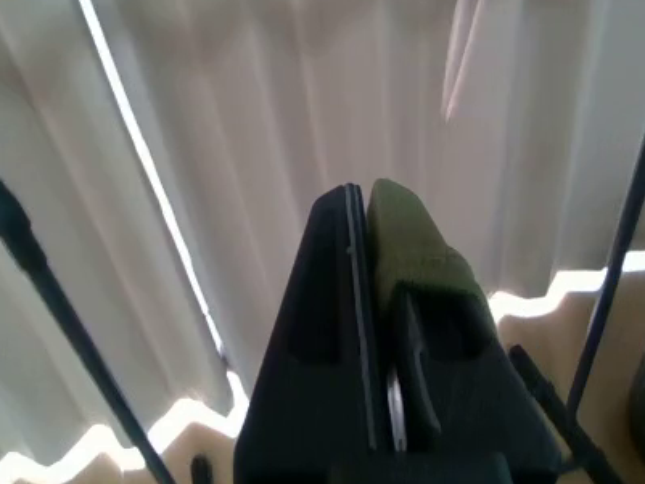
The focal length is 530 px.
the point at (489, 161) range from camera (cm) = 99
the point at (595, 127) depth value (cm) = 103
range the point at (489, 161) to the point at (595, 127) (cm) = 24
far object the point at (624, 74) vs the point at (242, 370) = point at (242, 370)
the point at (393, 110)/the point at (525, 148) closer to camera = point at (393, 110)
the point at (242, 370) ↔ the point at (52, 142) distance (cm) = 61
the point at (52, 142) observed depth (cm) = 77
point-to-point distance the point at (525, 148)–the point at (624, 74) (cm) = 23
